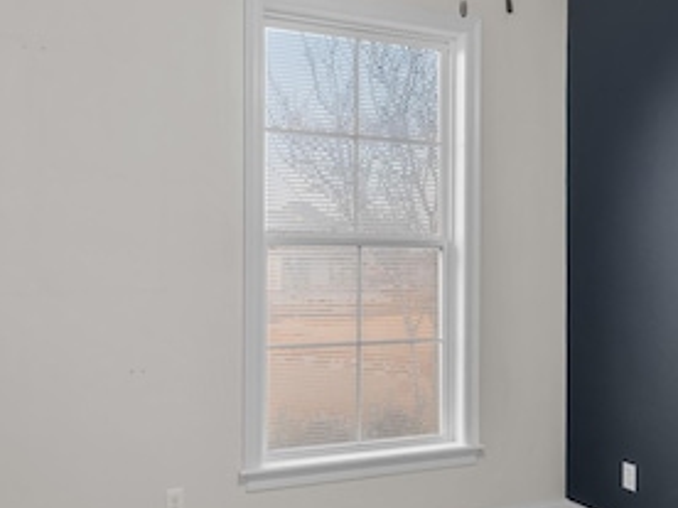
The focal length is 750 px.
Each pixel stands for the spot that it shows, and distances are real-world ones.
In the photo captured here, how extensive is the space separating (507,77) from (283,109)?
3.57ft

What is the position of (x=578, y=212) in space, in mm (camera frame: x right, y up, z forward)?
(1132, 190, 3507)

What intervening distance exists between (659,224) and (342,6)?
1.59 meters

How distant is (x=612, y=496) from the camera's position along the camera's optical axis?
323 cm

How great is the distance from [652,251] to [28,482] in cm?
258

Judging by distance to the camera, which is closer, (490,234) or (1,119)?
(1,119)

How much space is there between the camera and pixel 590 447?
3.38 metres

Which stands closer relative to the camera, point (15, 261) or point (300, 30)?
point (15, 261)

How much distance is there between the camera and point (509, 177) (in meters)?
3.48

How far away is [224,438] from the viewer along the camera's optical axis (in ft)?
9.62

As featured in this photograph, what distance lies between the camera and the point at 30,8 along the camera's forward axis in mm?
2728

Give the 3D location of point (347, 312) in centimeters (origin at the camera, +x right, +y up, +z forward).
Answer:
(4, -26, 321)

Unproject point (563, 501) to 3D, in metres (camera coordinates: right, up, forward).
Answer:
(1.09, -1.20, 3.52)

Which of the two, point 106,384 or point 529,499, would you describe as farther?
point 529,499

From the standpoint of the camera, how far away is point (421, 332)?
3.35 m

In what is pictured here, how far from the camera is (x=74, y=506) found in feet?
8.89

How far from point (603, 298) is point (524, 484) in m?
0.95

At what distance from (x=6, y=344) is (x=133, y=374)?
0.45 m

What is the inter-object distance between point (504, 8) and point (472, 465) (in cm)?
210

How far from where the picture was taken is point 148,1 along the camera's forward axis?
114 inches

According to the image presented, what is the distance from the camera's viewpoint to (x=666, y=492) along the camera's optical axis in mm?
2944
